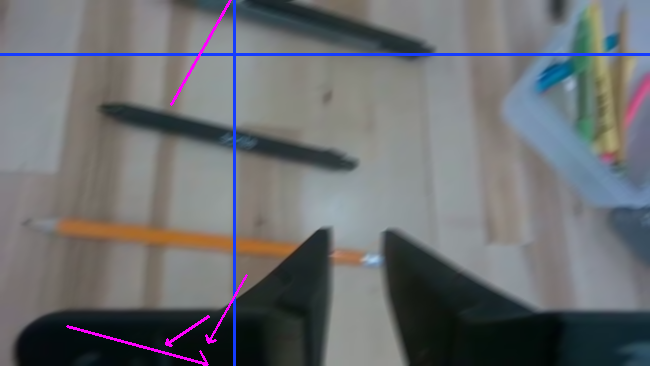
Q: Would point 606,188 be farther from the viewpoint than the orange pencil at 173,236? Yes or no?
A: Yes
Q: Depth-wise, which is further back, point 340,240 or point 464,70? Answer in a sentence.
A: Point 464,70 is farther.
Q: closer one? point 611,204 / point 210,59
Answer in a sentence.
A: Point 210,59 is nearer.
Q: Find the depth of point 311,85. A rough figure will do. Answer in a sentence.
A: That's 217 millimeters.
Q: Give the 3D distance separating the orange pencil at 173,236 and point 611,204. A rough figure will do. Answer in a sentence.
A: It's about 310 millimeters.
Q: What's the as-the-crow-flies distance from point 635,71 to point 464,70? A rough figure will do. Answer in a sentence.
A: That's roughly 214 millimeters.
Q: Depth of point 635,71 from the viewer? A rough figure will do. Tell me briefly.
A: Approximately 331 millimeters.
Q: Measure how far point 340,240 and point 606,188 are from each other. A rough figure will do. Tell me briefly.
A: 205 millimeters or so.
